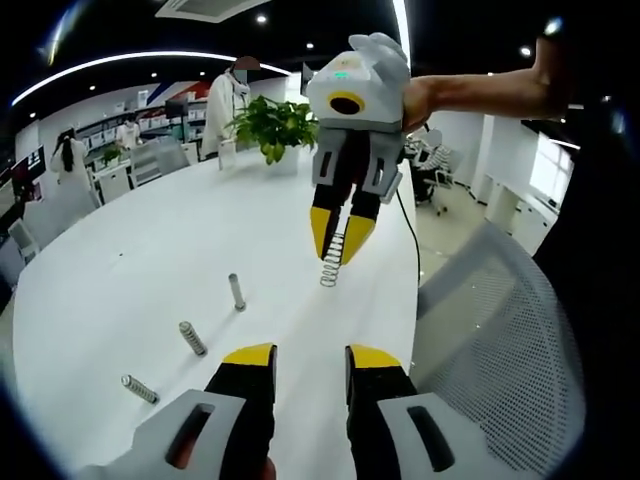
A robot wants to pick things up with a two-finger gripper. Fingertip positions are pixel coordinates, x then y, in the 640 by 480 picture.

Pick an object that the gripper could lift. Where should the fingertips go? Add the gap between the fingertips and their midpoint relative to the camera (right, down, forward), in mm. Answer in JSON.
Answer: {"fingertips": [[181, 349], [206, 332]], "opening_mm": 37, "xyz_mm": [-134, 102, 192]}

